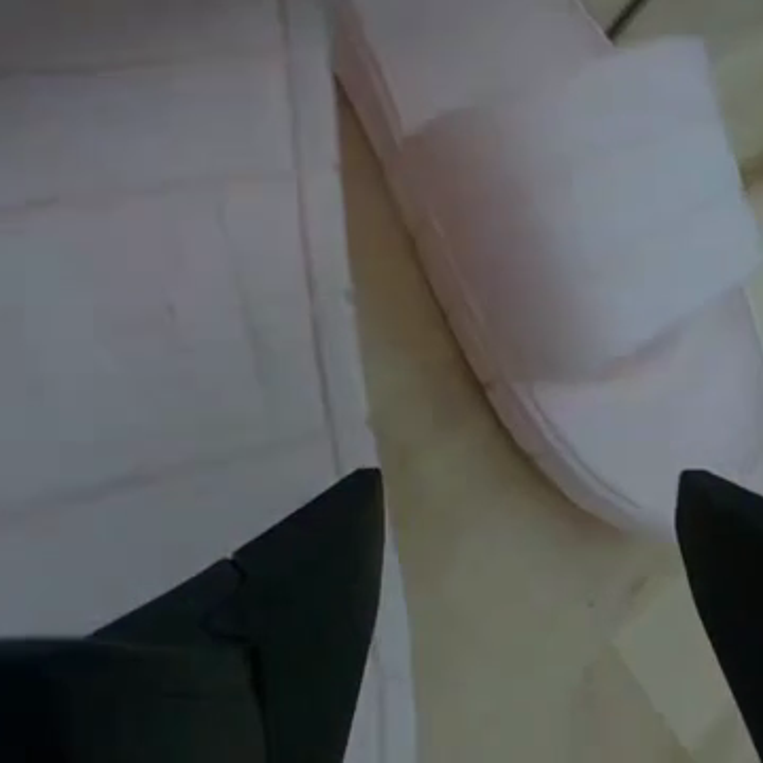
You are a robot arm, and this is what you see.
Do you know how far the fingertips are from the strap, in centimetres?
I'd put it at 9.5 cm.
